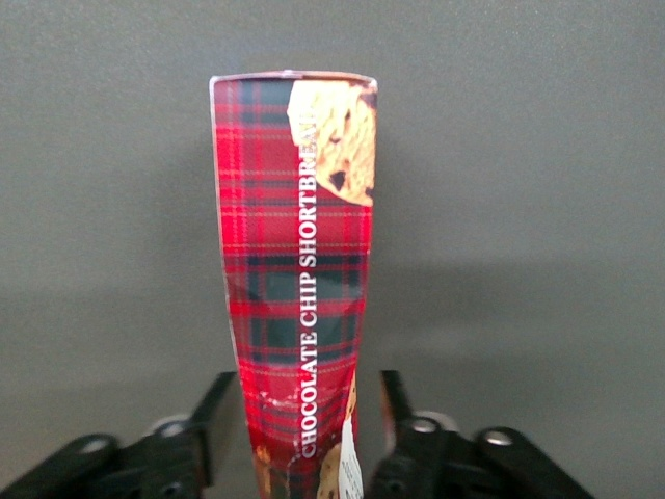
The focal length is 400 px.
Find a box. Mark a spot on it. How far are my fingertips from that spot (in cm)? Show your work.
Where the fingertips would meet: at (305, 384), depth ≈ 16.3 cm
Box: at (295, 269), depth ≈ 10.8 cm
Forward = object depth − fingertip depth = 10.8 − 16.3 = -5.5 cm
Right of the fingertips ≈ 0.1 cm
Down from the fingertips ≈ -4.8 cm
Total distance = √(forward² + right² + down²) = √((-5.5)² + 0.1² + (-4.8)²) = 7.3 cm
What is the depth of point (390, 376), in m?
0.147
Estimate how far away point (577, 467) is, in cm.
23.3
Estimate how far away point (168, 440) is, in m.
0.108
